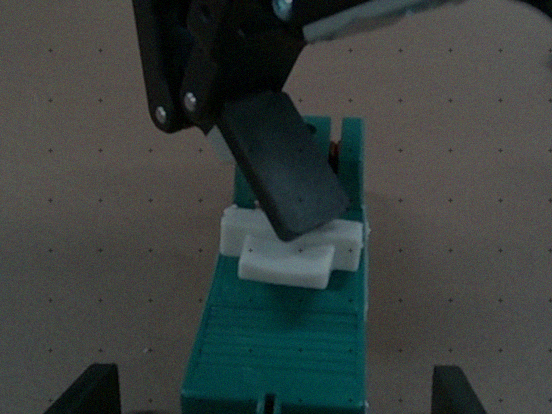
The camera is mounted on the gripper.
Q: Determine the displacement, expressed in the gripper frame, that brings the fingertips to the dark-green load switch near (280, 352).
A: The fingertips need to go 0.4 centimetres to the right, 2.6 centimetres up and 2.9 centimetres back.
